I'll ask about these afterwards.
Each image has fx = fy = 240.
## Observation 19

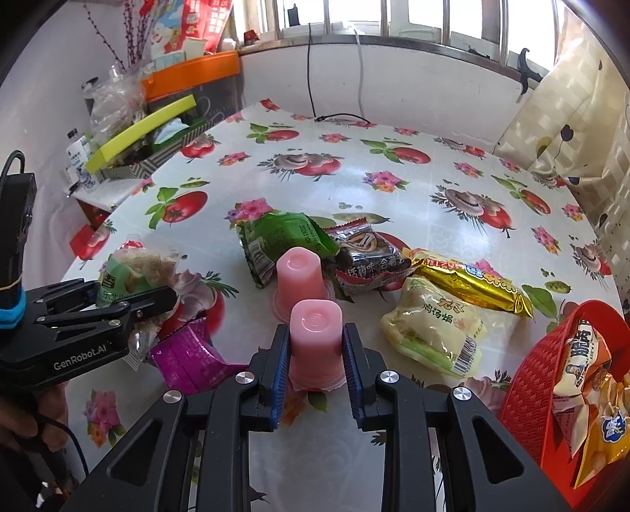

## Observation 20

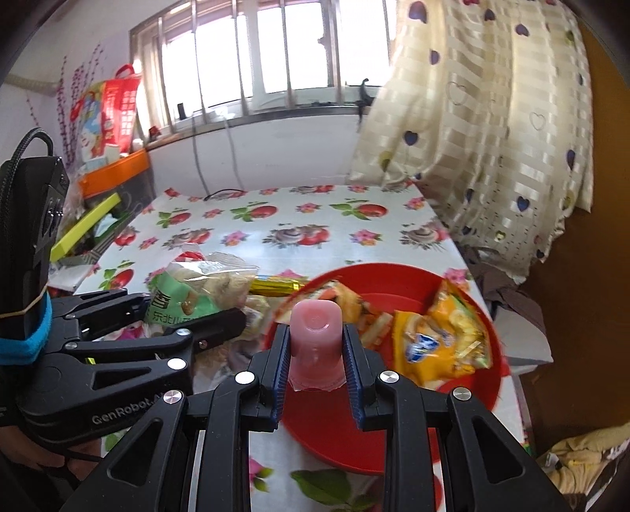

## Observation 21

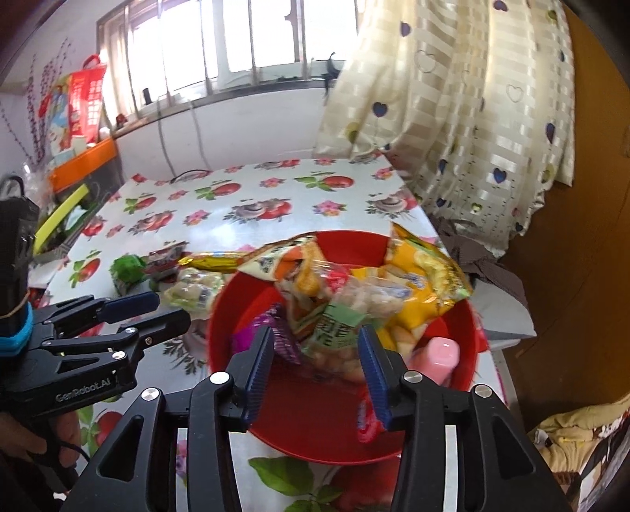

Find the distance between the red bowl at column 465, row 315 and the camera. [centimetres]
Roughly 17.4 cm.
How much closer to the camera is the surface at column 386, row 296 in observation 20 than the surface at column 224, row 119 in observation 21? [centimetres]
27.3 cm.
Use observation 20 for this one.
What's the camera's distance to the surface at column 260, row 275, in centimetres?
Roughly 35.0 cm.
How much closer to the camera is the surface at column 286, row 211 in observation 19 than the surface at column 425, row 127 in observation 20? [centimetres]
28.3 cm.
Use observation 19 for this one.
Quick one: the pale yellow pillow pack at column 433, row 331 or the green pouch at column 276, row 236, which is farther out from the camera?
The green pouch.
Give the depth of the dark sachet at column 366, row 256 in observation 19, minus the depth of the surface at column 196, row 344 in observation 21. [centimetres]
-6.2 cm.
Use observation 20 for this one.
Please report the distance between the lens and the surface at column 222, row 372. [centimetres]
Roughly 22.9 cm.
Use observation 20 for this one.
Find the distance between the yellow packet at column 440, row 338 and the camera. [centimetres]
Roughly 18.5 cm.
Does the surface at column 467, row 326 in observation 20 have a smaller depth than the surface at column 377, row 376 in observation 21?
No.
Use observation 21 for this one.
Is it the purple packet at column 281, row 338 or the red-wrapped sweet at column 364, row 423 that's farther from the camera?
The purple packet.
